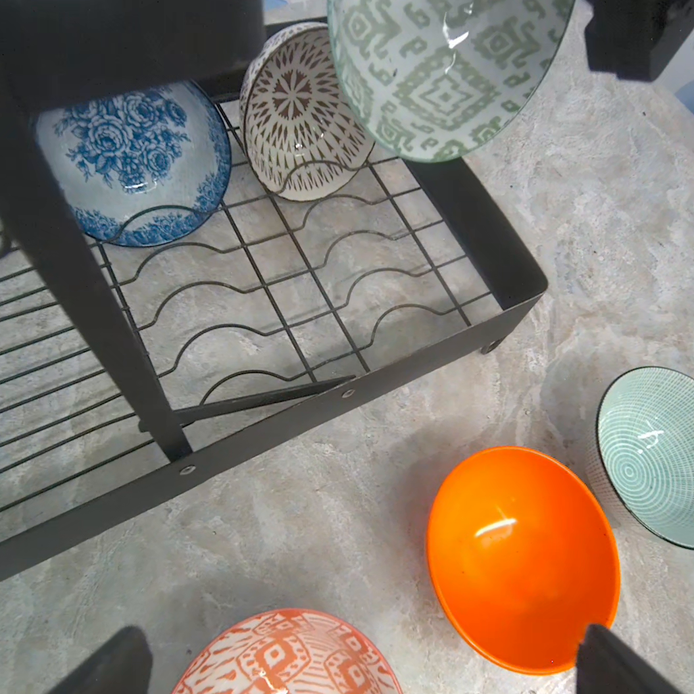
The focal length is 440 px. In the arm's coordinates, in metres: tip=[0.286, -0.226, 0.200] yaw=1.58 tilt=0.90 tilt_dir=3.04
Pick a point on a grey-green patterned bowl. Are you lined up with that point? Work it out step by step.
Grey-green patterned bowl: pixel (674, 458)
Spot straight below the gripper: (318, 628)
Error right in the picture ~ 0.259 m
Error up in the picture ~ 0.101 m
Picture right, in the arm's axes = (cos(yaw), sin(yaw)) = (cos(1.58), sin(1.58)) = (-0.009, 1.000)
Picture up, in the arm's axes = (-sin(yaw), cos(yaw)) = (-1.000, -0.009)
Move = error right * picture right + error up * picture up = 0.259 * (-0.009, 1.000) + 0.101 * (-1.000, -0.009) = (-0.103, 0.258) m
New position = tip + move = (0.286, -0.226) + (-0.103, 0.258) = (0.183, 0.032) m
Distance to move = sqrt((-0.103)**2 + 0.258**2) = 0.278 m
Lined up (within 0.02 m)? 0.278 >= 0.02, so no
